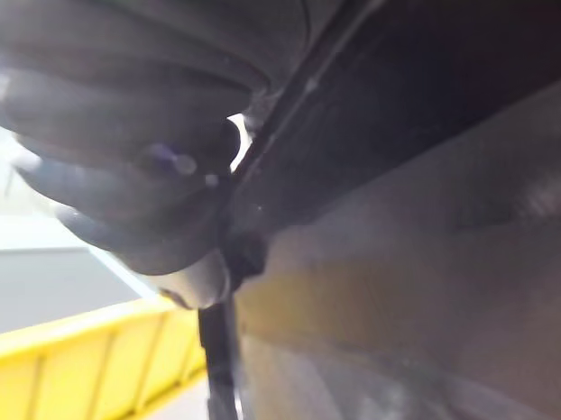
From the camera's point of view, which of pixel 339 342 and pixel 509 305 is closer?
pixel 509 305

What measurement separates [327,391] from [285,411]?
0.171 feet

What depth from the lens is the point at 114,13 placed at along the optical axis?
46 mm

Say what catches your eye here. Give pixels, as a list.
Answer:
- yellow band [79,373]

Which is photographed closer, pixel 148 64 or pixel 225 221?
pixel 148 64

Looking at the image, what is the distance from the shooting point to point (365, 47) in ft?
0.176

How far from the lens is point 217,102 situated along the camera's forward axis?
2.48 inches

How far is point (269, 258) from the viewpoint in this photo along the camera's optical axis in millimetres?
90

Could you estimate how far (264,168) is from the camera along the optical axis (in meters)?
0.081

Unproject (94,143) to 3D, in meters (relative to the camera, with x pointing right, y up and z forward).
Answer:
(-0.037, 0.013, 0.053)

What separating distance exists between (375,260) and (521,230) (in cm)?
2.6

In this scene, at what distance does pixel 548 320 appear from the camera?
0.036 meters

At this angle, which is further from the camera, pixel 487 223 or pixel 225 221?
pixel 225 221

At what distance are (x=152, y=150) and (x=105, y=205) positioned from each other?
0.054 feet

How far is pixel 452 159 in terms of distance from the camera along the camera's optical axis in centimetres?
4.7

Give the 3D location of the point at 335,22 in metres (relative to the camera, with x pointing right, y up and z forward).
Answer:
(0.010, 0.036, 0.055)

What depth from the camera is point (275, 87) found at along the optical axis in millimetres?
68
